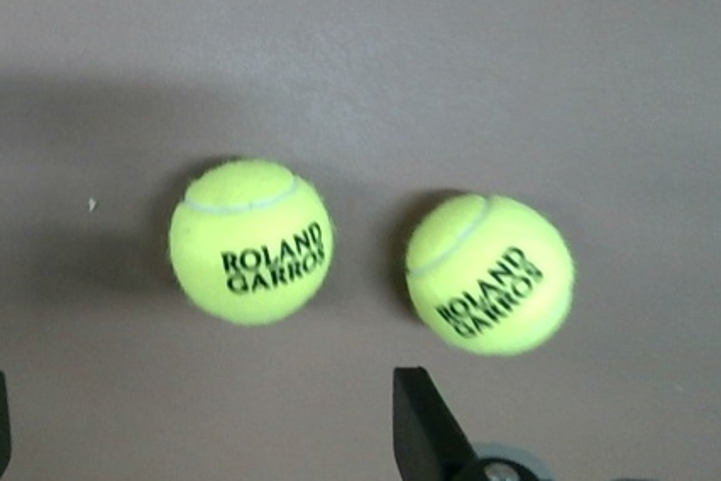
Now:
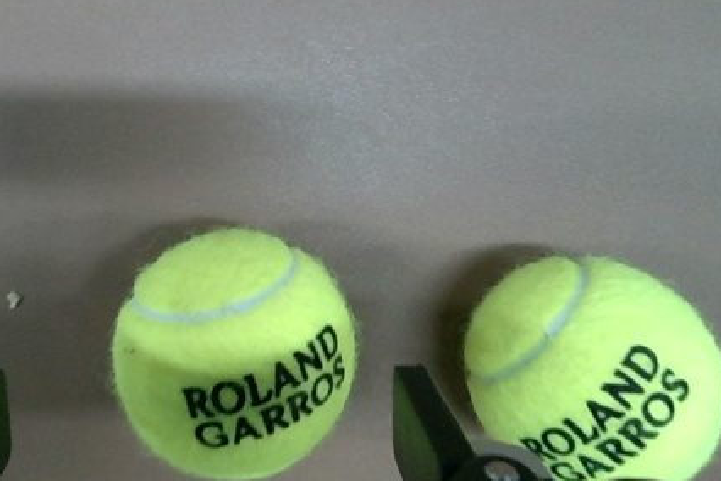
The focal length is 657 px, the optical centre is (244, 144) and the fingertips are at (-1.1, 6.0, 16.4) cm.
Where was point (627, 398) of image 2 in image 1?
[502, 279]
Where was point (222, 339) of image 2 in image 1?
[248, 223]
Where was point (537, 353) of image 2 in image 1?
[451, 251]
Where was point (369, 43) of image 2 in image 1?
[356, 38]
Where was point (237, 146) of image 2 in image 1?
[258, 106]
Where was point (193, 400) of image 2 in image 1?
[227, 260]
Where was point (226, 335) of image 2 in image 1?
[251, 221]
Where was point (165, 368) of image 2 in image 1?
[208, 240]
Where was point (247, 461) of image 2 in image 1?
[260, 306]
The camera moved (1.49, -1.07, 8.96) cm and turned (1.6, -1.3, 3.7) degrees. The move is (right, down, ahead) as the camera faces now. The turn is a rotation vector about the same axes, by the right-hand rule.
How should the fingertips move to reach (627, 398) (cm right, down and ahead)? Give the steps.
In image 1: (502, 279)
Lens distortion: small
Corrected for the turn = (502, 279) rotated by (-1.6, 1.3, -3.7) degrees = (530, 282)
Shift in y = 282 - 398 = -116 px
Pixels from centre = 282 - 144 = 138 px
Depth = (focal length * move down - pixels from centre * move ahead) / shift = (657 * (-1.07) - 138 * 8.96) / (-116) = (-702.99 - 1236.48) / (-116) = -1939.47 / (-116) = 16.7 cm
Right of the camera ~ 9.9 cm
Down from the camera ~ 6.5 cm
From the fingertips = (right, down, depth) - fingertips = (9.9, 6.5, 16.7) - (-1.1, 6.0, 16.4) = (11.0, 0.5, 0.3) cm
Between the fingers? no
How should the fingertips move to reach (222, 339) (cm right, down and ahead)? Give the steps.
In image 1: (248, 223)
Lens distortion: small
Corrected for the turn = (248, 223) rotated by (-1.6, 1.3, -3.7) degrees = (269, 241)
Shift in y = 241 - 339 = -98 px
Pixels from centre = 241 - 144 = 97 px
Depth = (focal length * move down - pixels from centre * move ahead) / shift = (657 * (-1.07) - 97 * 8.96) / (-98) = (-702.99 - 869.12) / (-98) = -1572.11 / (-98) = 16.0 cm
Right of the camera = (x - centre x) * depth / focal length = (222 - 244) * 16.0 / 657 = -0.5 cm
Down from the camera = (y - centre y) * depth / focal length = (339 - 144) * 16.0 / 657 = 4.7 cm
From the fingertips = (right, down, depth) - fingertips = (-0.5, 4.7, 16.0) - (-1.1, 6.0, 16.4) = (0.6, -1.3, -0.4) cm
Between the fingers? maybe
